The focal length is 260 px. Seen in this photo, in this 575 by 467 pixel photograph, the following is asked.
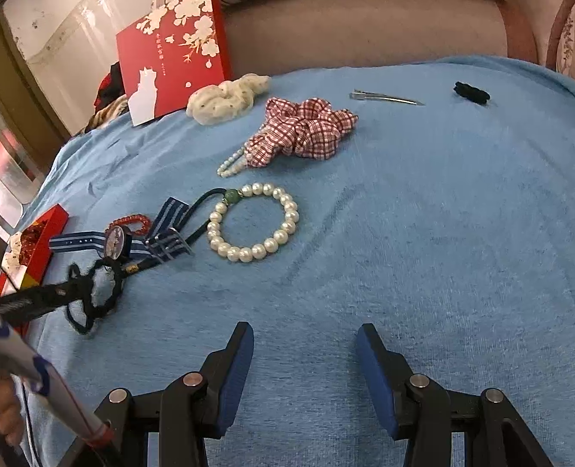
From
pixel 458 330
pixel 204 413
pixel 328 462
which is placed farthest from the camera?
pixel 458 330

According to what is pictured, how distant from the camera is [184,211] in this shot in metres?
0.221

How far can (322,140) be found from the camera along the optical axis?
199mm

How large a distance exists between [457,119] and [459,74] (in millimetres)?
179

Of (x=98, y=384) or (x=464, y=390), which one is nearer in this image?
(x=464, y=390)

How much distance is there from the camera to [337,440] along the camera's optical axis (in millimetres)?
90

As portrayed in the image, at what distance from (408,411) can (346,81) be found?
37.6cm

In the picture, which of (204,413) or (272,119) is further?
(272,119)

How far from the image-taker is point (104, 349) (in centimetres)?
15.5

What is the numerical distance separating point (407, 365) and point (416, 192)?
4.94 inches

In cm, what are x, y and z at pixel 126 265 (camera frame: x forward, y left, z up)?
(20.3, 14.4, -2.5)

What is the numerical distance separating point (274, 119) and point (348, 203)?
10.5 cm

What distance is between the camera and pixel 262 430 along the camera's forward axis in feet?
0.333

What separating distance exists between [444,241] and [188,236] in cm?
18.5

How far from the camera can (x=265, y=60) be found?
0.431m

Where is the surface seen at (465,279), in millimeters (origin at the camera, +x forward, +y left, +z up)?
(120, -98, -23)

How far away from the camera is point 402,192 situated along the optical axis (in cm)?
16.9

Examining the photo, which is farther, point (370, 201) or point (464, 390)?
point (370, 201)

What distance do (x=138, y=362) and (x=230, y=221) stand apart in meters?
0.123

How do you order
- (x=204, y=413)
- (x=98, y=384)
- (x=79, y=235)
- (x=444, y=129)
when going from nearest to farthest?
1. (x=204, y=413)
2. (x=98, y=384)
3. (x=444, y=129)
4. (x=79, y=235)

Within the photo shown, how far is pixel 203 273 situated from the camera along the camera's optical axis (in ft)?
0.570

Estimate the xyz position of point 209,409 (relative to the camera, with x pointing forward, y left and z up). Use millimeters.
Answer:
(62, 24, -50)

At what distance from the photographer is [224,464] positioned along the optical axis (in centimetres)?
9.2
